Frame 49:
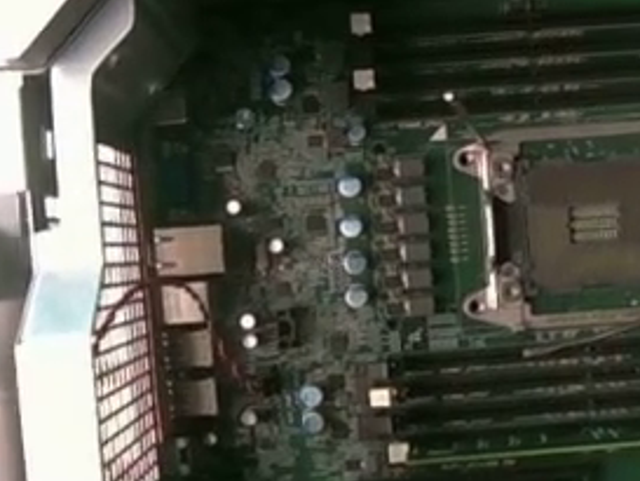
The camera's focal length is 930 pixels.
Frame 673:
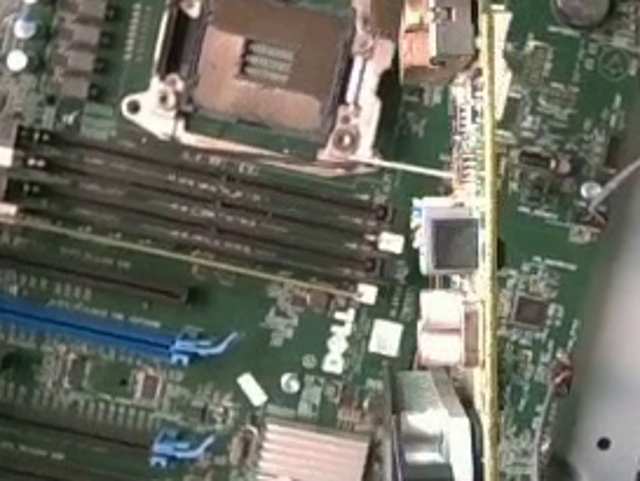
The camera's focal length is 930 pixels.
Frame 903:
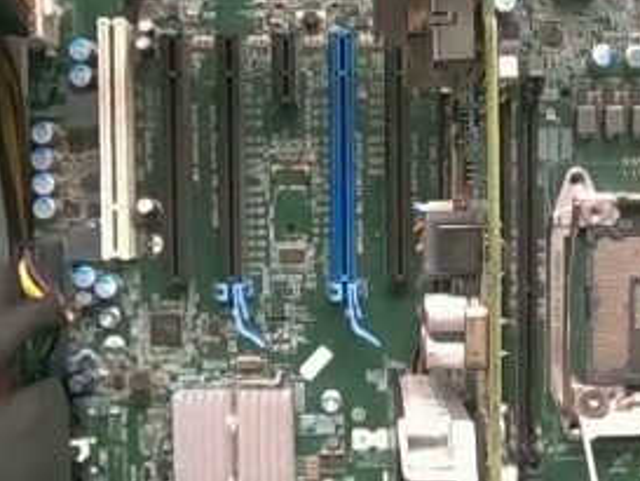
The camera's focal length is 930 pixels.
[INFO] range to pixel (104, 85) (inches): 13.1
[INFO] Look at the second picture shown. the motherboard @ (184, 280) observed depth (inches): 14.5
